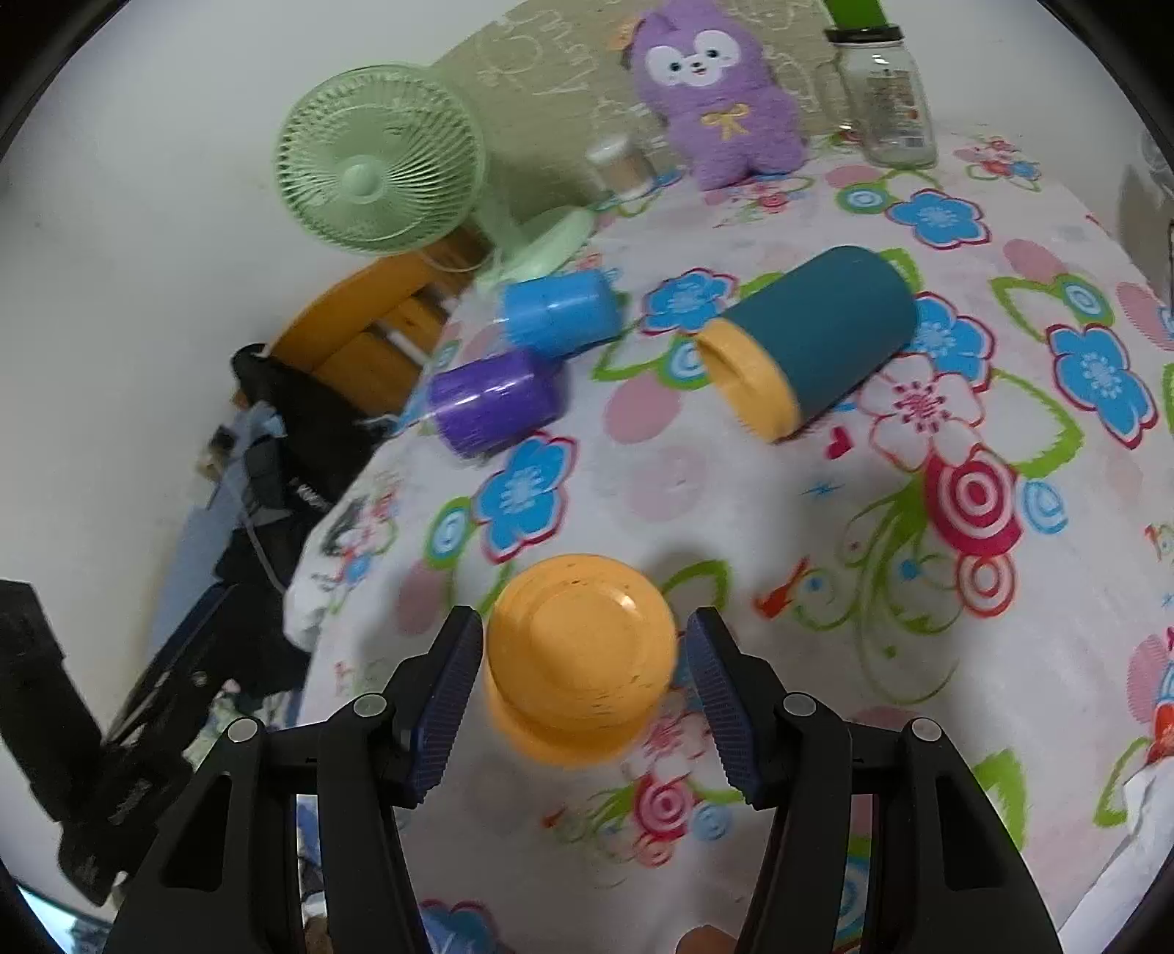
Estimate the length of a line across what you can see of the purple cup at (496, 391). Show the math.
Real span ≈ 6.1 cm
Opposite edges: (485, 357), (513, 442)
Span in the image = √((513 − 485)² + (442 − 357)²) = 89 px
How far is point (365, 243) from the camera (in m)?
0.364
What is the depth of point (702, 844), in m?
0.138
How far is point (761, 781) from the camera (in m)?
0.060
